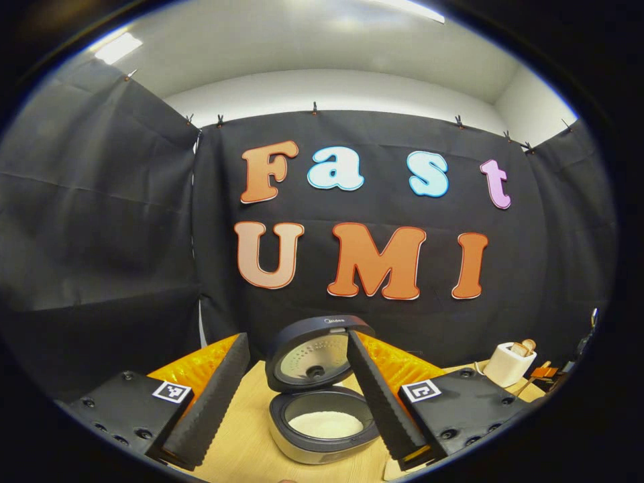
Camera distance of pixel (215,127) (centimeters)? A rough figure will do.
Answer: About 93 cm
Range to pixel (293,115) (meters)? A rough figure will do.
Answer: About 0.88 m
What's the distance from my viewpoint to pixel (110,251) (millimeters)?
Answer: About 431 mm
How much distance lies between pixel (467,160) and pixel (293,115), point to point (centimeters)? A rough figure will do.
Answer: About 88 cm
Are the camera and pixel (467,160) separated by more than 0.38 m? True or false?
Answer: True
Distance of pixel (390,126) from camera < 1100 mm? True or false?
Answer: True
